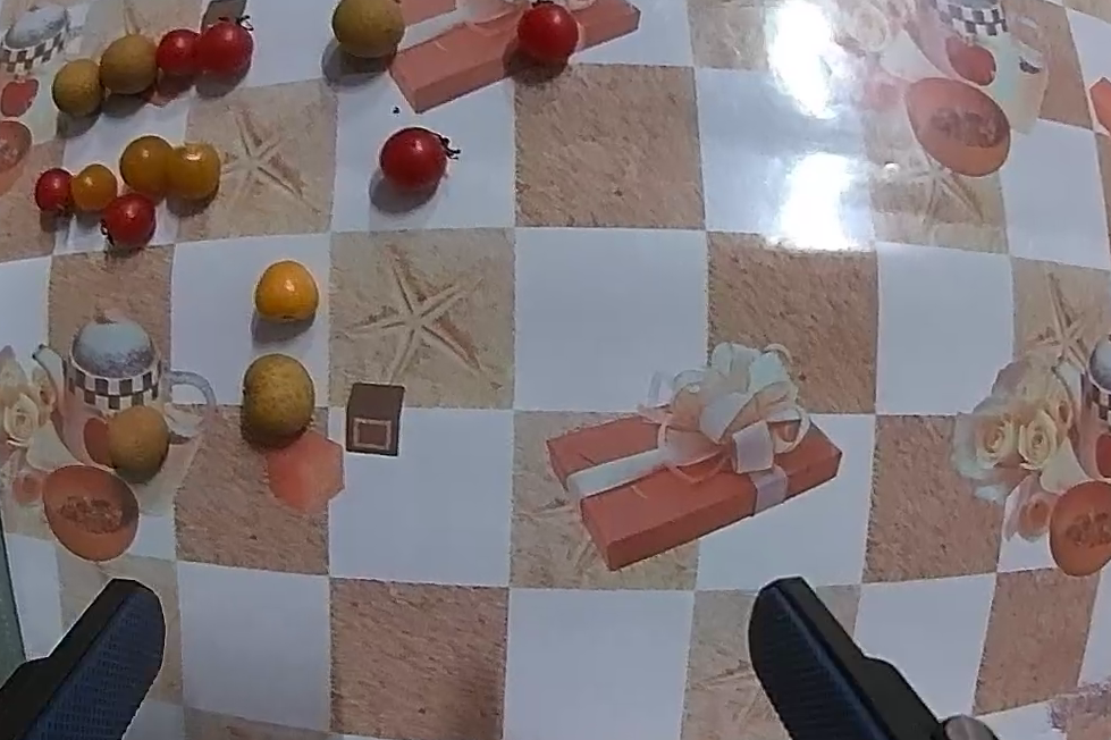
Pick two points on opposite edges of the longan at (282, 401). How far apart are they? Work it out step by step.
True span ≈ 2.6 cm
Endpoints: (241, 401), (314, 401)
Apparent span = 314 - 241 = 73 px
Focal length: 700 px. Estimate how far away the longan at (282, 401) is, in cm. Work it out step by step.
Depth = focal length × true span / apparent span = 700 × 2.6 / 73 = 24.9 cm
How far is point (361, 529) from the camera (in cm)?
24.9
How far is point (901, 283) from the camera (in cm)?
21.7
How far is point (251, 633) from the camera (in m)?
0.26
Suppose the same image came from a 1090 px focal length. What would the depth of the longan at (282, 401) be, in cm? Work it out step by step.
Depth = focal length × true span / apparent span = 1090 × 2.6 / 73 = 38.8 cm
